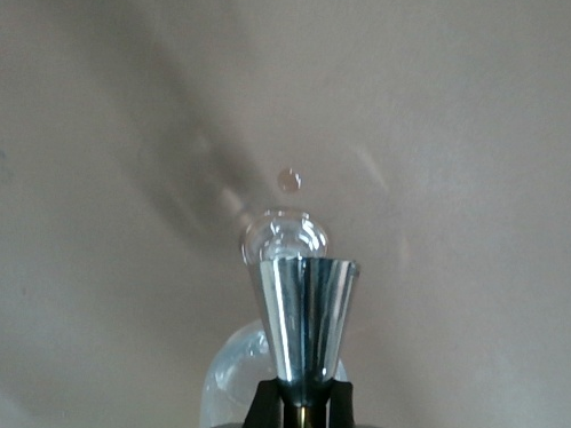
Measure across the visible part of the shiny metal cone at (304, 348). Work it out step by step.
Physical size: about 4.8 cm
Opposite edges: (304, 258), (304, 405)
Size in the image = 405 - 258 = 147 px
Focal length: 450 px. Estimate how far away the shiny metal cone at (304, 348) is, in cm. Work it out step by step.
Depth = focal length * physical size / size in the image = 450 * 4.8 / 147 = 14.7 cm
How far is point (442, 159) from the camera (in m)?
0.314
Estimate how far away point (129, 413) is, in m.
0.456
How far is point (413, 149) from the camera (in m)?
0.308
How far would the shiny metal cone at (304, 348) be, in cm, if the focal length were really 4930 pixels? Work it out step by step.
Depth = focal length * physical size / size in the image = 4930 * 4.8 / 147 = 161.0 cm
